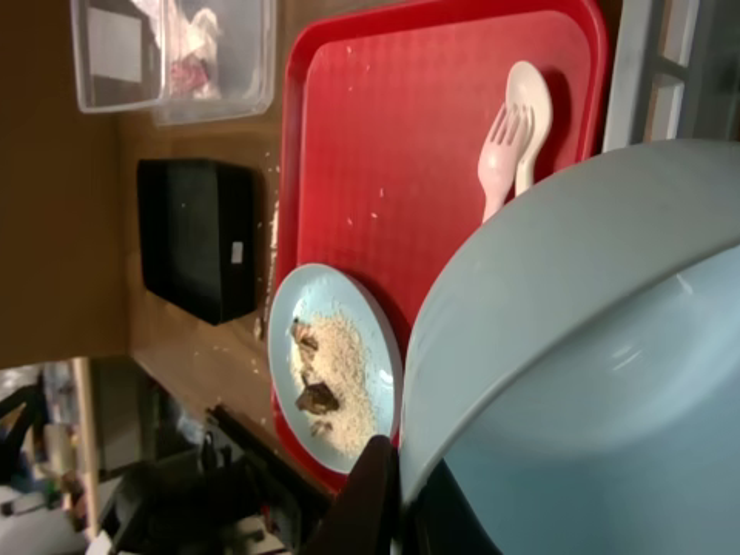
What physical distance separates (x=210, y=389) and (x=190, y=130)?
0.34 meters

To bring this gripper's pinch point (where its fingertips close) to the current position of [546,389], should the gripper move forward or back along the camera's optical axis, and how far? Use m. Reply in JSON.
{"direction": "forward", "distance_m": 0.046}

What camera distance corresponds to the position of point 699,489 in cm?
12.9

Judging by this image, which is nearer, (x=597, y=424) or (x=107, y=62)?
(x=597, y=424)

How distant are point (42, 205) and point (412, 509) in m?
0.97

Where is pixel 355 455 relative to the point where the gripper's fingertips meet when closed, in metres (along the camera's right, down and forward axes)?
(-0.018, 0.121, 0.344)

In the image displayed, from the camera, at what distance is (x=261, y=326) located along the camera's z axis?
1.856 feet

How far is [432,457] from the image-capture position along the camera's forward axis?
6.8cm

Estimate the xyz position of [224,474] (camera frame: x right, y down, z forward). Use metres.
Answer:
(-0.150, 0.203, 0.526)

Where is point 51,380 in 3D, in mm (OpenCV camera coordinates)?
(-1097, 355, 1788)

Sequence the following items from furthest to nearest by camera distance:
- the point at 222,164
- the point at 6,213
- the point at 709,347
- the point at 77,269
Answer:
the point at 77,269, the point at 6,213, the point at 222,164, the point at 709,347

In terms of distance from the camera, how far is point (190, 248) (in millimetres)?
669

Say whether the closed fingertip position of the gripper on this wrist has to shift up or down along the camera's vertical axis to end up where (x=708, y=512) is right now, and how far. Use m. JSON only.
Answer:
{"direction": "down", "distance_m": 0.028}

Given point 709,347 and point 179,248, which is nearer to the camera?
point 709,347

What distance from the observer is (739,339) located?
126 millimetres

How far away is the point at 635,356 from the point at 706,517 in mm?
45

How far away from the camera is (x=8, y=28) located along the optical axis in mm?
793

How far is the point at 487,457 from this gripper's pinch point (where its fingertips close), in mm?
52

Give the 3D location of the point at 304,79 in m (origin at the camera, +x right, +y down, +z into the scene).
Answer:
(-0.058, -0.177, 0.450)

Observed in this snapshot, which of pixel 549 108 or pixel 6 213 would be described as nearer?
pixel 549 108

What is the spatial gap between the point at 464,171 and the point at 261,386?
0.37 m

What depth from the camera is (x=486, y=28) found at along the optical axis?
302 millimetres

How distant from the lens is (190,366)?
0.74 meters

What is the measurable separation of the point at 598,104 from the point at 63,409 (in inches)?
80.36

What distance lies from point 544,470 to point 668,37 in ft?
0.47

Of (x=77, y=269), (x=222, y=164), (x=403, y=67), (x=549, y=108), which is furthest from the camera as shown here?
(x=77, y=269)

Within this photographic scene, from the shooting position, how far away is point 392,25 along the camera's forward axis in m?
0.36
